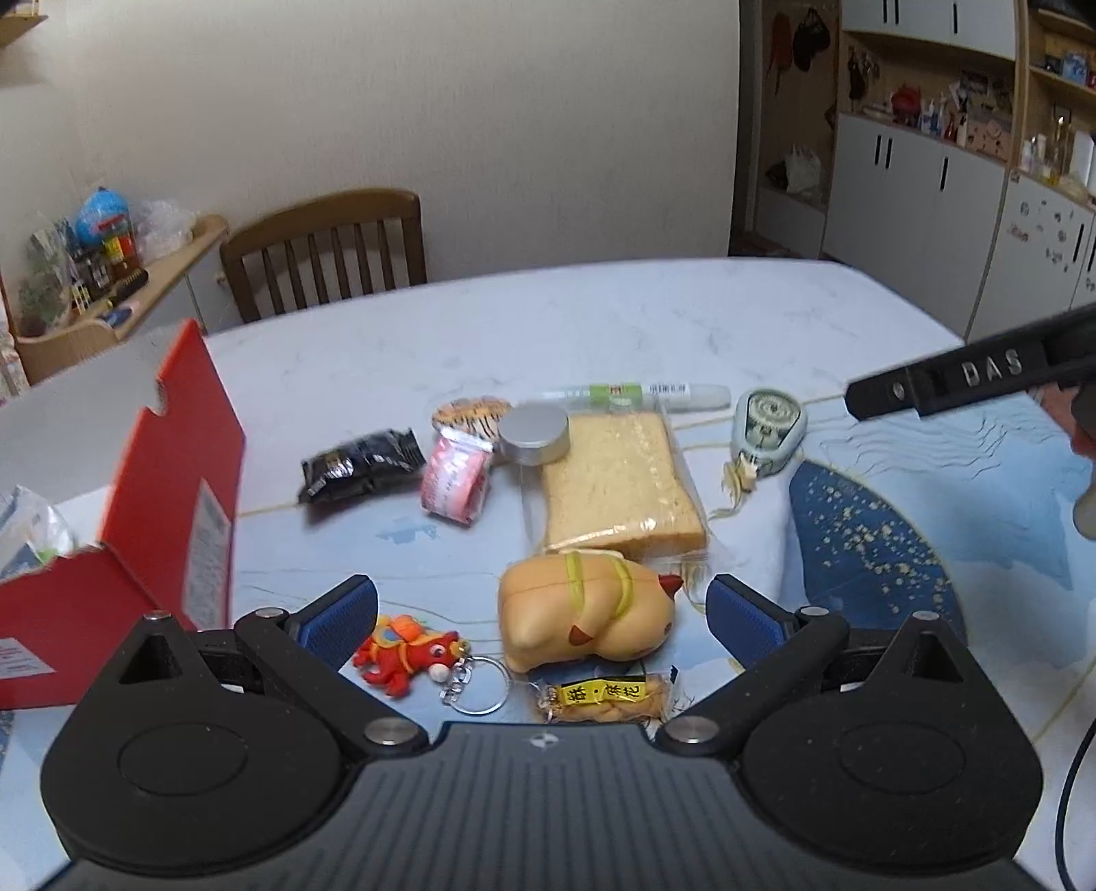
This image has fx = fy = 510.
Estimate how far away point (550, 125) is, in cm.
100.5
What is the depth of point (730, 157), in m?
1.146
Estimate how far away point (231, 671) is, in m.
0.079
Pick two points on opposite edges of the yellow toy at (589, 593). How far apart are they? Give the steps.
Actual size ≈ 4.2 cm
Edges: (585, 552), (596, 654)
Apparent size = sqrt((596 - 585)^2 + (654 - 552)^2) = 103 px
